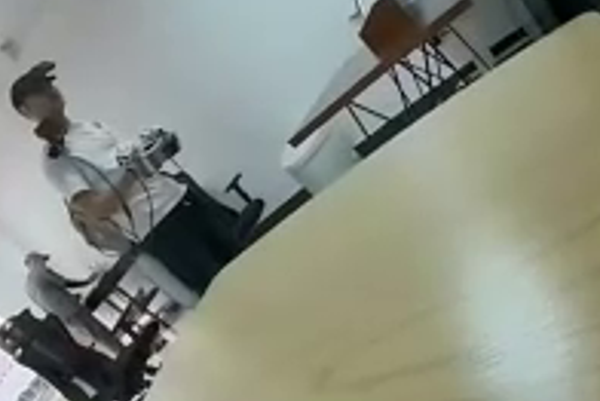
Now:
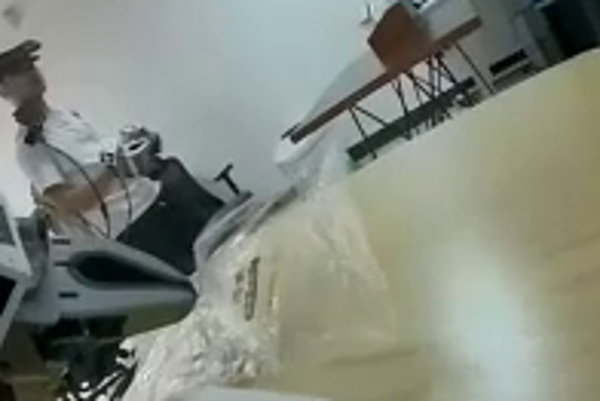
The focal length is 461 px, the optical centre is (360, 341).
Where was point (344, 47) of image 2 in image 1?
[338, 44]
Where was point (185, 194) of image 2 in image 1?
[201, 200]
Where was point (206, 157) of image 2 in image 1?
[215, 168]
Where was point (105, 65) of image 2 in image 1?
[111, 86]
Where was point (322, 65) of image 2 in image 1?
[319, 65]
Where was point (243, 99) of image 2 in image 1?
[248, 103]
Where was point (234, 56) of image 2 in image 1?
[232, 64]
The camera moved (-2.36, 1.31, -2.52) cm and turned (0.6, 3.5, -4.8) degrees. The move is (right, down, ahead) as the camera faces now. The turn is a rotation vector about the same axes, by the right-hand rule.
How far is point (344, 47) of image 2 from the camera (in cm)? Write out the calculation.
In image 1: (338, 44)
Lens distortion: too large to triangulate
Depth ≈ 285.8 cm
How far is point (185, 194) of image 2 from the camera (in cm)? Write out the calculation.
In image 1: (201, 200)
Lens distortion: too large to triangulate
Depth ≈ 295.2 cm
